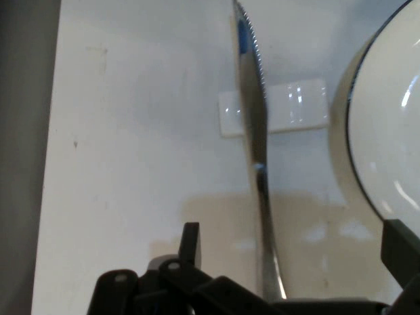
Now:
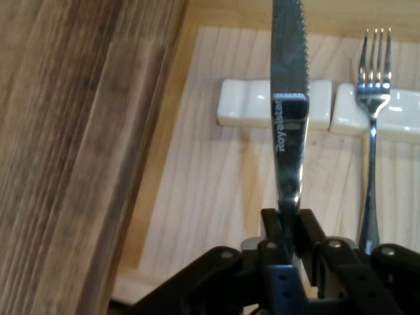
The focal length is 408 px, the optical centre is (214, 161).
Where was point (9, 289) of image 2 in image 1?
out of view
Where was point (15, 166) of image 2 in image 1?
out of view
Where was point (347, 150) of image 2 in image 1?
out of view
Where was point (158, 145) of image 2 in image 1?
out of view
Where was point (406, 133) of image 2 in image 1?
out of view
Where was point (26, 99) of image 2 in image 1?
out of view
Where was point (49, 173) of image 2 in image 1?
out of view
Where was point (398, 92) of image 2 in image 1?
out of view
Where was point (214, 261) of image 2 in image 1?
on the gripper
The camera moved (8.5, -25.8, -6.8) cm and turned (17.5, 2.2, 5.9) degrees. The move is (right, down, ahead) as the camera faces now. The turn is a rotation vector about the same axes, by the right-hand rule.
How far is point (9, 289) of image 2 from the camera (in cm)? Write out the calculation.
In image 1: out of view, so can't triangulate
Depth ≈ 29.9 cm
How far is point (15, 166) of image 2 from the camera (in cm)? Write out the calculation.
In image 1: out of view, so can't triangulate
Depth ≈ 32.3 cm
